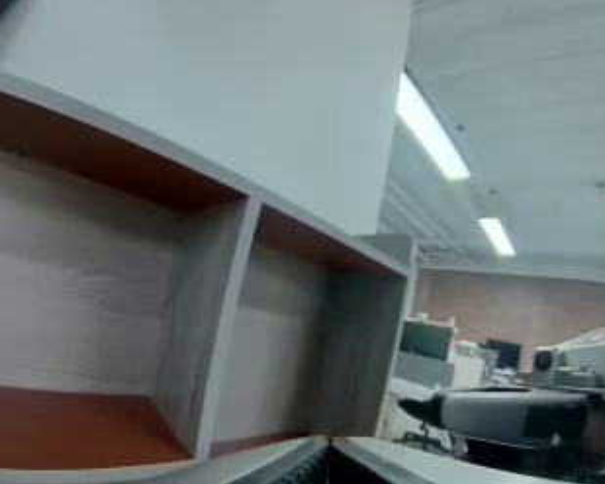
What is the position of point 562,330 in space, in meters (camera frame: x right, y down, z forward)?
(3.760, 1.133, 3.250)

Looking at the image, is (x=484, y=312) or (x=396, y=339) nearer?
(x=396, y=339)

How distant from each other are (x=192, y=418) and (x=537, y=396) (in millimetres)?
242

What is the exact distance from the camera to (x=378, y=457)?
0.078 metres

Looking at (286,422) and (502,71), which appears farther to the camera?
(502,71)

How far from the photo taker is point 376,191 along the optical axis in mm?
565

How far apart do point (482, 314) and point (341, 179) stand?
480.3cm

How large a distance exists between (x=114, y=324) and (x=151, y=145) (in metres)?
0.189

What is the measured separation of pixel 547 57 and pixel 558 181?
1.527 m

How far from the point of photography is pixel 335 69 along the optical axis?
1.623 feet

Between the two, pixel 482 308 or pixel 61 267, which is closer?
pixel 61 267

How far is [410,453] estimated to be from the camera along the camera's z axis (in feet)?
0.258

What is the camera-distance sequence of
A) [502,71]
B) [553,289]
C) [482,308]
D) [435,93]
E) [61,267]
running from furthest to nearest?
[482,308], [553,289], [435,93], [502,71], [61,267]

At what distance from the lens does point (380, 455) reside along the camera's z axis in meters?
0.080

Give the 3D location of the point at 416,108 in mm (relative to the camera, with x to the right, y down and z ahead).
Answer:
(657, -810, 1663)

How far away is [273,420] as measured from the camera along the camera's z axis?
1.255ft

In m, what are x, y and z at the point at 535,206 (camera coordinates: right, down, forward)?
(2.682, -0.507, 2.917)

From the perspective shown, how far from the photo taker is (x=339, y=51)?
50.3 centimetres

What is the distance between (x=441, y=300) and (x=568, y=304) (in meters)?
2.045

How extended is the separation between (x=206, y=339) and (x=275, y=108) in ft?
1.066

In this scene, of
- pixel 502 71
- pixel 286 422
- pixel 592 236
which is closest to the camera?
pixel 286 422

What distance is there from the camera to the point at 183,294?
0.267 metres

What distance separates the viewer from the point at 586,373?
142 mm
